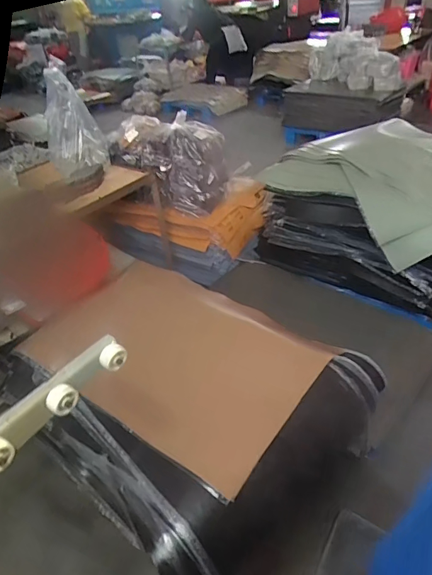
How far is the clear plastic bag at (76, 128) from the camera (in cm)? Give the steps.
Opposite edges: (55, 66), (82, 168)
Physical size ≈ 43.8 cm
Size in the image = √((82 - 55)² + (168 - 66)²) = 106 px
Focal length ≈ 420 px
Distance = focal length × physical size / size in the image = 420 × 43.8 / 106 = 173.5 cm
